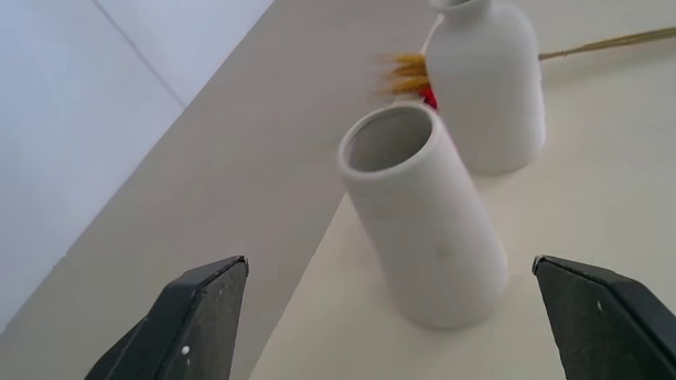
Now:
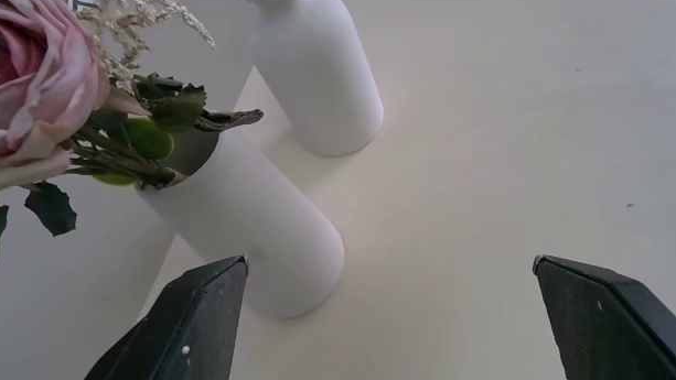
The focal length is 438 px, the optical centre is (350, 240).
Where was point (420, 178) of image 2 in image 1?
[589, 201]
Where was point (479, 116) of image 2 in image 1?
[659, 141]
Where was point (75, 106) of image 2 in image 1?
moved
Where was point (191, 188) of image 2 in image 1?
[393, 176]
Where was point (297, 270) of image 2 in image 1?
[464, 278]
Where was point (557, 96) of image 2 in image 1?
out of view
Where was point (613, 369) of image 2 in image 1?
on the gripper
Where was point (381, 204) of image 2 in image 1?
[543, 224]
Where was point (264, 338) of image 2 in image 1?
[411, 348]
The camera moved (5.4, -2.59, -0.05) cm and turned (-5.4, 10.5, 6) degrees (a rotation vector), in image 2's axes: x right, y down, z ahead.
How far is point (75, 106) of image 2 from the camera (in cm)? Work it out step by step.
In image 1: it moved, so can't triangulate
Depth by eye: about 10.9 cm
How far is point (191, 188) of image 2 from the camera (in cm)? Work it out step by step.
In image 1: (393, 176)
Lens distortion: small
With the camera's turn undone = (393, 176) rotated by (5.4, -10.5, -6) degrees = (303, 133)
Disparity in x = 303 - 191 = 112 px
Pixels from centre = 303 - 350 = -47 px
Depth = (focal length * move right - pixels from centre * move ahead) / disparity = (438 * 5.4 - (-47) * (-0.05)) / 112 = (2365.2 - 2.35) / 112 = 2362.85 / 112 = 21.1 cm
